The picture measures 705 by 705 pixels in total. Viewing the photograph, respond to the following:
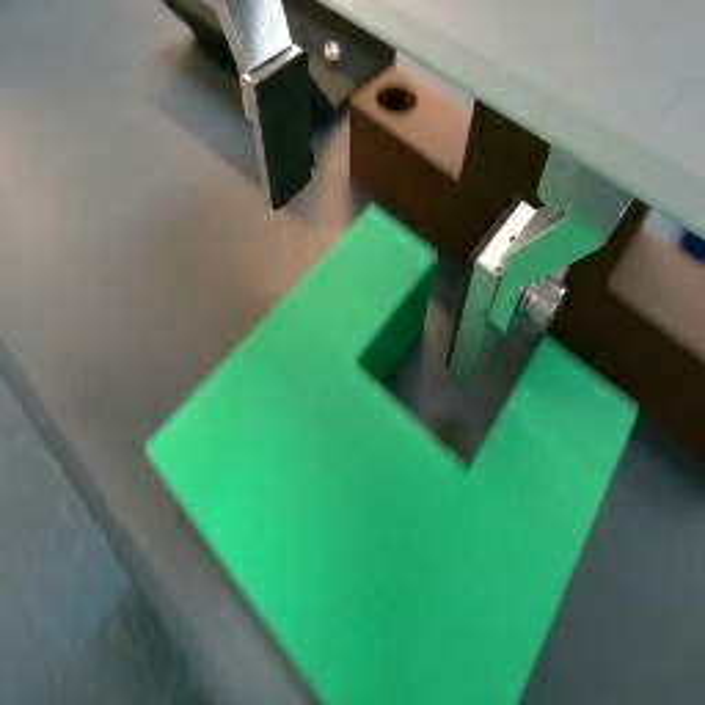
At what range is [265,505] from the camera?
11.1cm

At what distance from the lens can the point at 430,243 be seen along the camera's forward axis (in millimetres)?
195

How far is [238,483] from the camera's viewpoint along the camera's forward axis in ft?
0.373

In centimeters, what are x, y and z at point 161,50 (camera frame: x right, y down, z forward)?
(-11.7, -14.5, 27.2)

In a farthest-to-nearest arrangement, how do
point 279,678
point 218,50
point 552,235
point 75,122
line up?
point 218,50
point 75,122
point 279,678
point 552,235

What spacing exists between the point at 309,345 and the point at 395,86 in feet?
0.384

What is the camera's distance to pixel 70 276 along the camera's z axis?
0.187m

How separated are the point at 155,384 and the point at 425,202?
0.124 m

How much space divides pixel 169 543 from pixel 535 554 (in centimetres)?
10.8

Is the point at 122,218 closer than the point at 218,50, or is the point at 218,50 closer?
the point at 122,218

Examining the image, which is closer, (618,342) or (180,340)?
(618,342)

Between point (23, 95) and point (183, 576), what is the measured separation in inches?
9.69

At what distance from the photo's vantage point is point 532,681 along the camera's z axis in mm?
120

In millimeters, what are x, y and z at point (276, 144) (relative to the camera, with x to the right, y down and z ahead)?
(-24, -55, 152)

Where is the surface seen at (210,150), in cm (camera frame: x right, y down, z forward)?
(-7.1, -8.0, 22.6)

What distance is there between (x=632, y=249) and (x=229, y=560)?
15.3 centimetres

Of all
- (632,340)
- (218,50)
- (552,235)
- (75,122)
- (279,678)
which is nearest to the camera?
(552,235)

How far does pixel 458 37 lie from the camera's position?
0.232ft

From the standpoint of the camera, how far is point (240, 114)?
0.789 ft

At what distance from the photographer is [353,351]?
13.2 centimetres

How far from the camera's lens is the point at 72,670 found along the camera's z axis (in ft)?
0.339

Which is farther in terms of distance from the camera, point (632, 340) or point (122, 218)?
point (122, 218)

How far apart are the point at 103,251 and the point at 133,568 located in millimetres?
113
